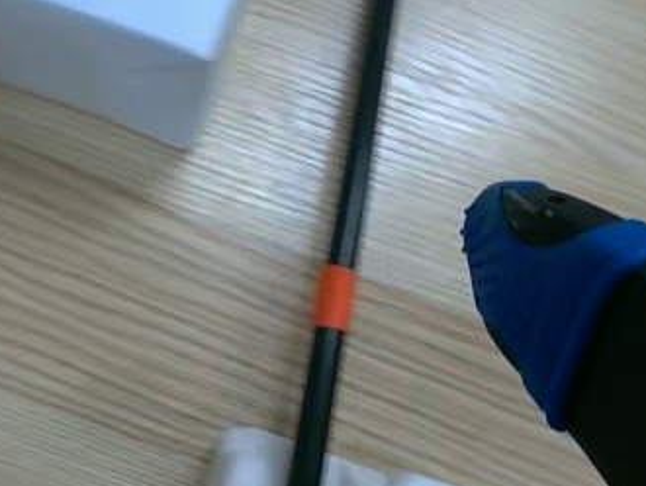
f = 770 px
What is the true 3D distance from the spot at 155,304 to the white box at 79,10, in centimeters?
They're about 10.8 cm apart.

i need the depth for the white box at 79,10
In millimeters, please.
The camera is 201 mm from the white box at 79,10.

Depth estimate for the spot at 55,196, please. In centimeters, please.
Approximately 26.7 cm.

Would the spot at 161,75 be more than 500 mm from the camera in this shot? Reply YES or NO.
NO

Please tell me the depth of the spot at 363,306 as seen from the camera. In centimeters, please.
It's roughly 28.4 cm from the lens.

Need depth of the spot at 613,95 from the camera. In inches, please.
Looks like 12.8 in.

